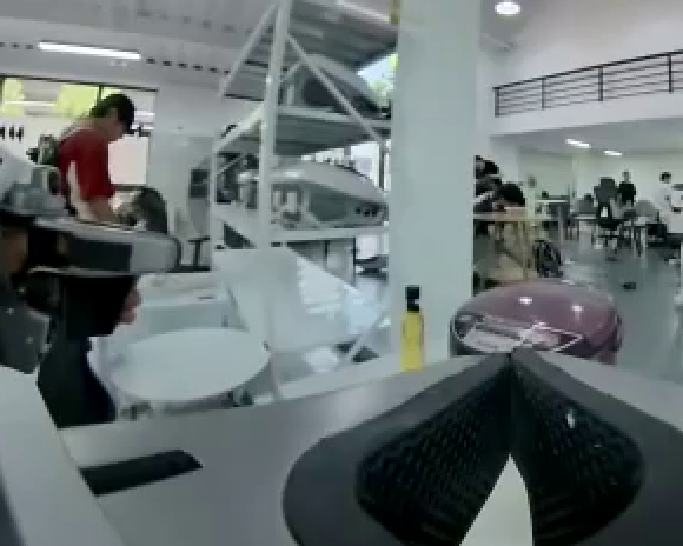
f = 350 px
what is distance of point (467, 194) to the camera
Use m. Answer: Approx. 1.25 metres.
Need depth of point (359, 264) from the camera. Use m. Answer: Approx. 4.61 metres.
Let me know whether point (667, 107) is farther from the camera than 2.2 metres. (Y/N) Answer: Y.
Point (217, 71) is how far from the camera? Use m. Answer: Approx. 5.00 metres.
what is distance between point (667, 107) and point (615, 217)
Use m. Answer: Approx. 2.44 metres.
